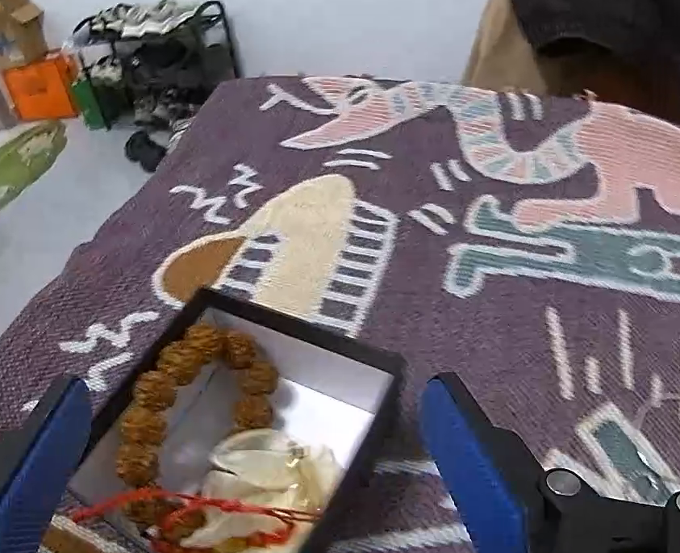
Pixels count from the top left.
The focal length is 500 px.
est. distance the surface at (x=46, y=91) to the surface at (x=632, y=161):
244.4 centimeters
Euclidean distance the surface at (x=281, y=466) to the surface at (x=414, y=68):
167.4 centimeters
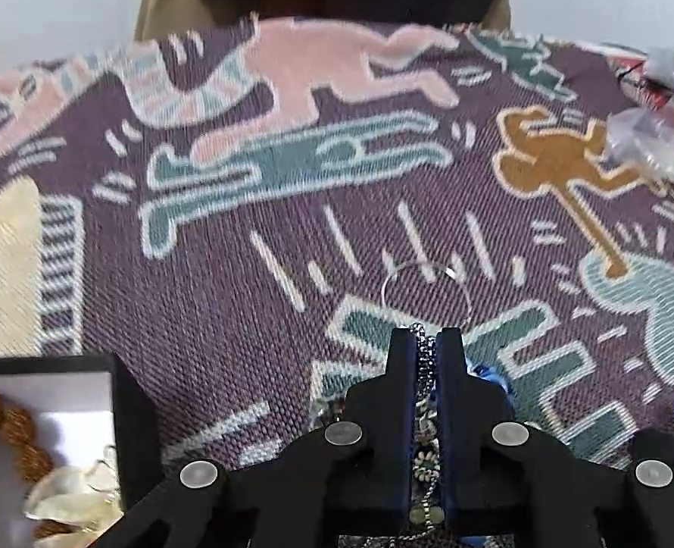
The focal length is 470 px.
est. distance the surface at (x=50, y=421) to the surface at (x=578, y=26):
122.1 centimeters
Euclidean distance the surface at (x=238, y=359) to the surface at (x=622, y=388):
21.0 centimeters
